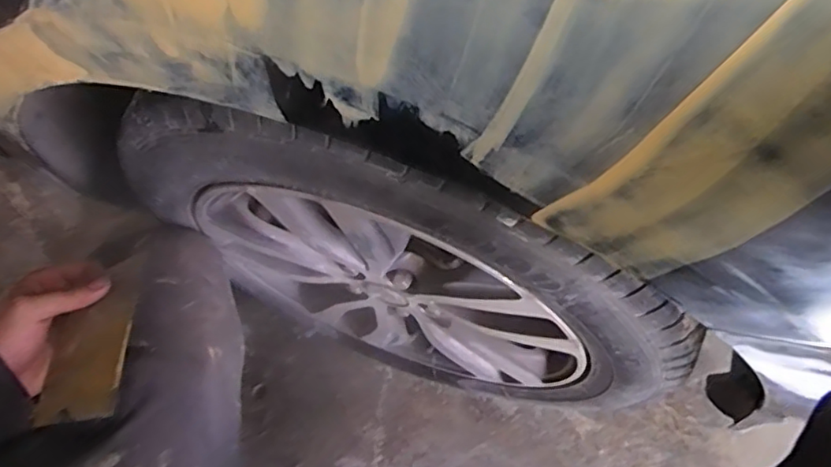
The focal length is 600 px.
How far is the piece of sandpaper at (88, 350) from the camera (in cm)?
50.7
